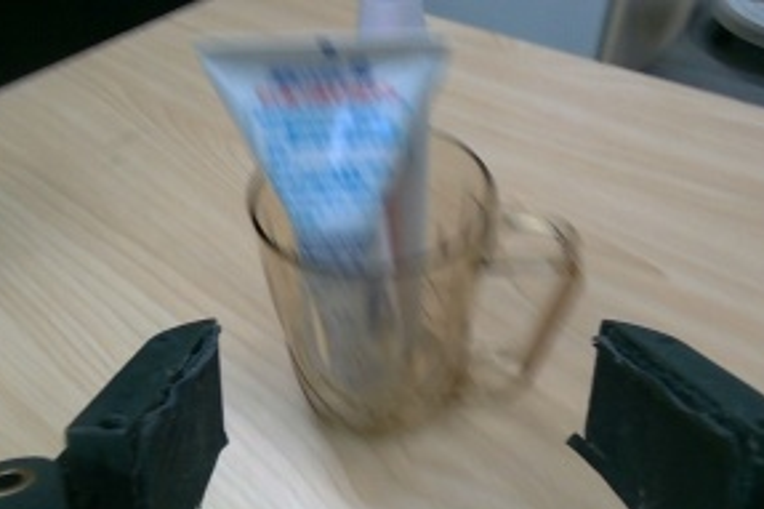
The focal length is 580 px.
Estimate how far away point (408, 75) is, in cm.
17.2
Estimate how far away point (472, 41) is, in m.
0.464
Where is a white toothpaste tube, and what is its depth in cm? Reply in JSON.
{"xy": [326, 97], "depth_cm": 17.1}
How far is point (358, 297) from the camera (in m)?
0.193
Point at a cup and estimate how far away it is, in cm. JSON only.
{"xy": [389, 363], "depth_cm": 21.8}
